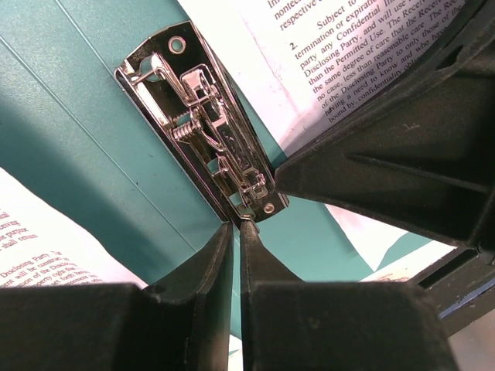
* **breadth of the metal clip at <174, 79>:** 35 mm
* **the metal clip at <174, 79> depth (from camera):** 111 mm
